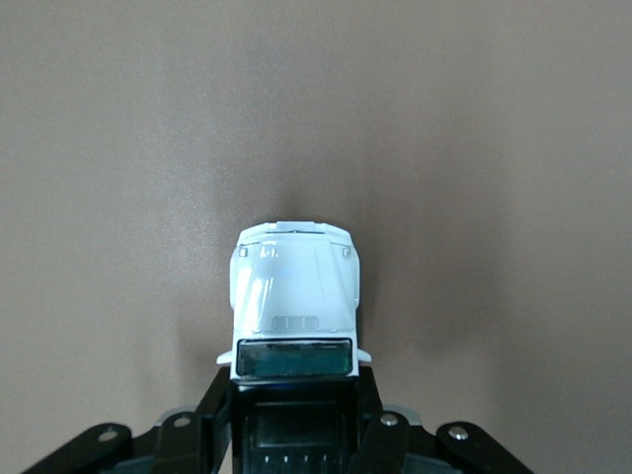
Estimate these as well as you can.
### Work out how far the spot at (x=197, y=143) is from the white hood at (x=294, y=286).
75 millimetres.

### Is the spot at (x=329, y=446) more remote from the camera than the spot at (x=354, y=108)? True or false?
False.

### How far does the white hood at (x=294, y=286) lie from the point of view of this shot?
141 millimetres.

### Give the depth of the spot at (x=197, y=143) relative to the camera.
163 millimetres.

